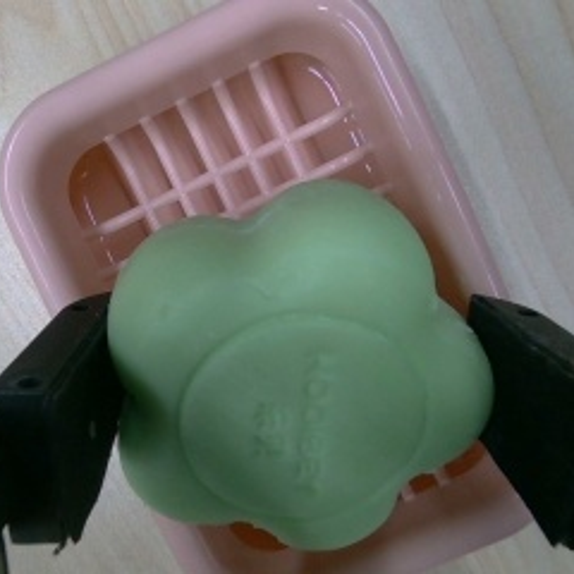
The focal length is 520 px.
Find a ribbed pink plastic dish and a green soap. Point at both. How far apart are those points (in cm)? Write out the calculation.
Ribbed pink plastic dish: at (264, 101), depth ≈ 11.3 cm
Green soap: at (302, 364), depth ≈ 6.4 cm
Difference in the image plane ≈ 5.0 cm
Depth difference = 11.3 - 6.4 = 4.9 cm
Straight-line distance = sqrt(difference in the image plane^2 + depth difference^2) = sqrt(5.0^2 + 4.9^2) = 7.0 cm
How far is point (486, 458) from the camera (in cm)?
11.5
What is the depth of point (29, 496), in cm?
6.7
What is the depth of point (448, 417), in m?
0.07
